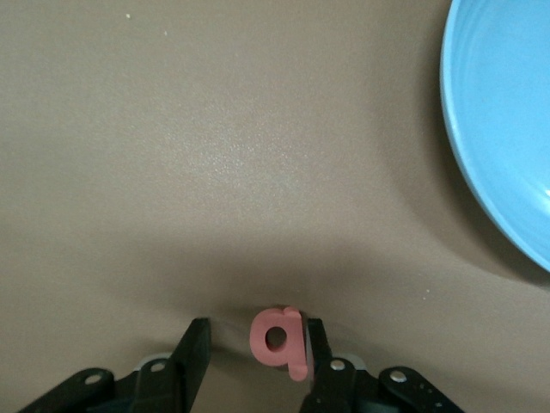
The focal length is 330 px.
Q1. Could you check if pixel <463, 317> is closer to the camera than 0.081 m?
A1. no

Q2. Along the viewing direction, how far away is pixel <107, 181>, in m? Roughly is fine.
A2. about 0.16 m

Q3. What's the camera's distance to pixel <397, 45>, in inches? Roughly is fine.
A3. about 6 in

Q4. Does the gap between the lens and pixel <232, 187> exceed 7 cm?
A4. yes

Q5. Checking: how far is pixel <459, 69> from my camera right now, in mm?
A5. about 149 mm

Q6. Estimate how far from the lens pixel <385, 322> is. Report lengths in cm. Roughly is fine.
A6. about 16 cm

